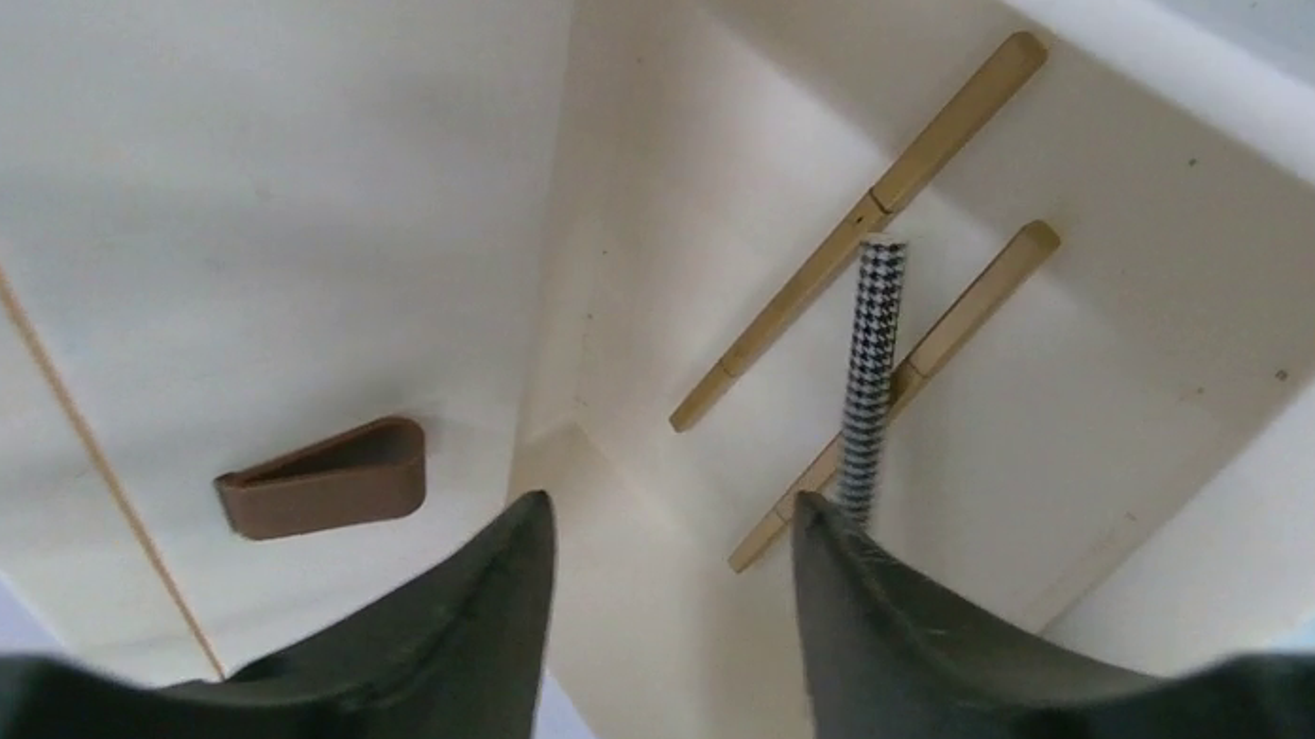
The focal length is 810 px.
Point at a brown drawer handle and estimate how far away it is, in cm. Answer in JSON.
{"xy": [322, 482], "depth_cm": 15.0}
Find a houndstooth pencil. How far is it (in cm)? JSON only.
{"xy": [870, 369], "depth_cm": 17.9}
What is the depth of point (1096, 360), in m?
0.144
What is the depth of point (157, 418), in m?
0.124
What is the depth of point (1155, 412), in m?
0.140
